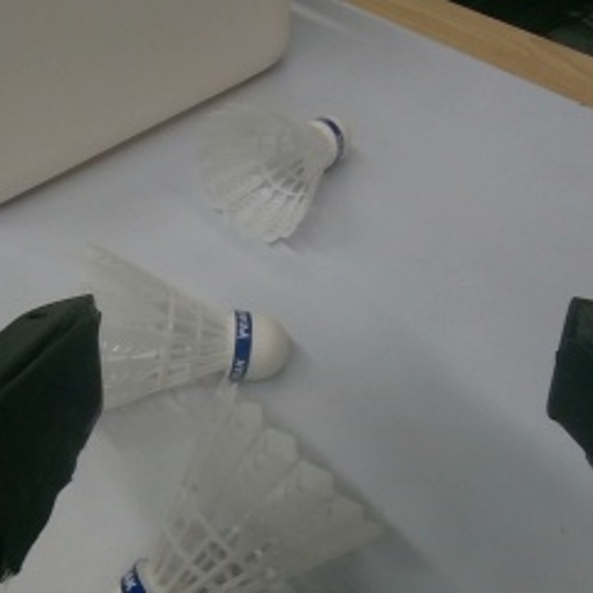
How wide is the white plastic shuttlecock located at [265, 156] where the fingers would close on it in metres? Leave out the unit. Answer: 0.059
Compute the depth of the white plastic shuttlecock located at [265, 156] in camera coordinates. Use metres. Leave out the unit. Answer: 0.277
